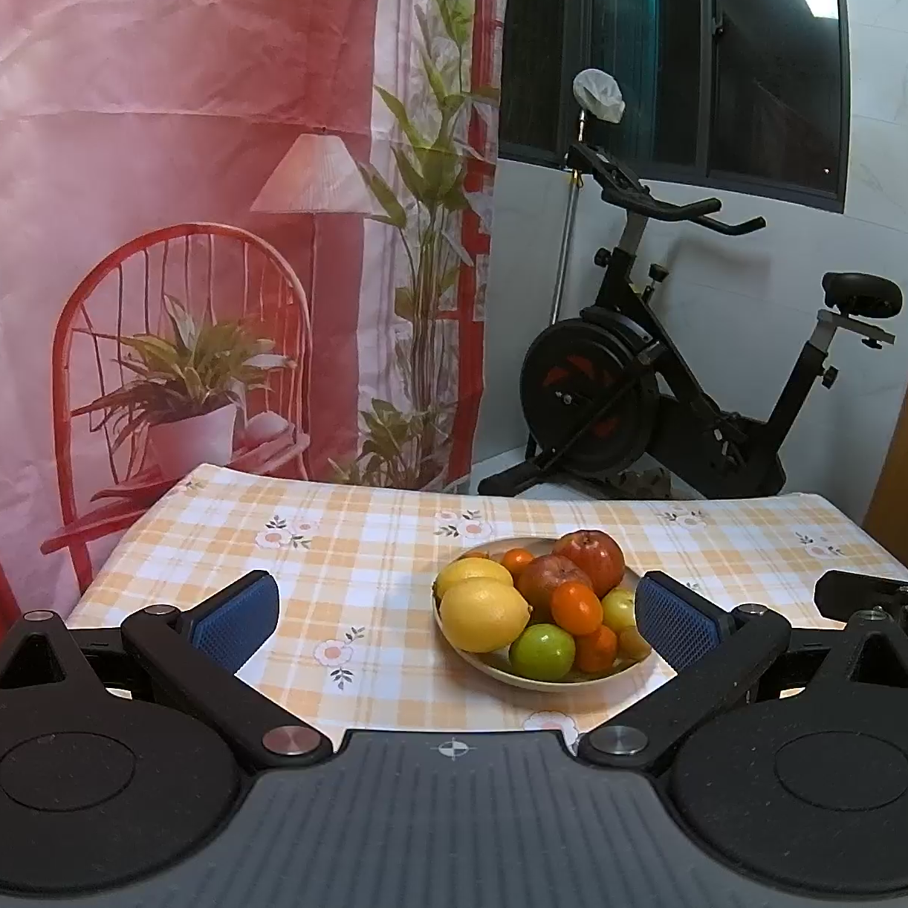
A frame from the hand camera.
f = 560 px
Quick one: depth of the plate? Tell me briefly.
395 mm.

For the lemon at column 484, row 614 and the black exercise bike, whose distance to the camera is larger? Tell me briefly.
The more distant is the black exercise bike.

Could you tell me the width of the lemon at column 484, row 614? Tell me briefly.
It measures about 61 mm.

